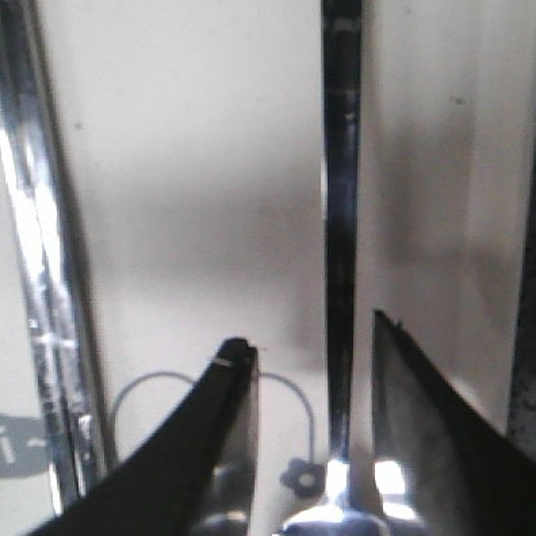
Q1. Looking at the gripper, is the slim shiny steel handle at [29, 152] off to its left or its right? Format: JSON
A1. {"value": "left"}

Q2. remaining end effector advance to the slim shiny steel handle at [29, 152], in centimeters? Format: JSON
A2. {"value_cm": 3.3}

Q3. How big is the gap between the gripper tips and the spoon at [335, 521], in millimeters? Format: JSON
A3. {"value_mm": 58}

